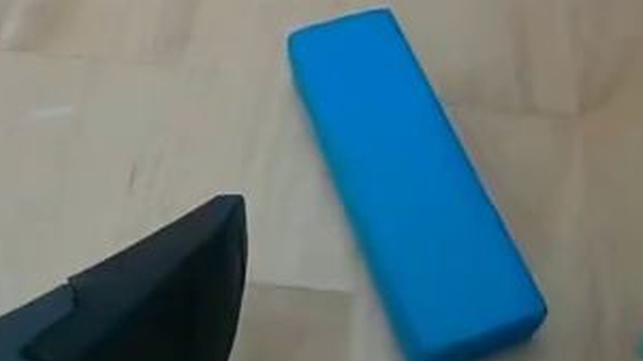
Query: How much distance separates the camera from the spot at (x=167, y=216) (inches)? Just the number.
Result: 5.7
Query: Hey, which is nearer the camera, the spot at (x=246, y=144) or the long blue bar at (x=411, y=189)?
Result: long blue bar at (x=411, y=189)
Query: What depth does the camera see the spot at (x=238, y=84) at (inches)? Just the number.
Result: 6.3
Query: I need to know if the spot at (x=233, y=189) is closer than 4 inches to the camera.
Result: no
Query: Determine the distance from the long blue bar at (x=411, y=189) to the spot at (x=233, y=189). Answer in inches. Just the number.
Result: 1.6
Query: How much is the distance from the spot at (x=415, y=184) to the spot at (x=167, y=216) (inches)? Just the number.
Result: 2.0
Query: which one closer to camera, the spot at (x=466, y=263) or the spot at (x=167, y=154)?
Result: spot at (x=466, y=263)
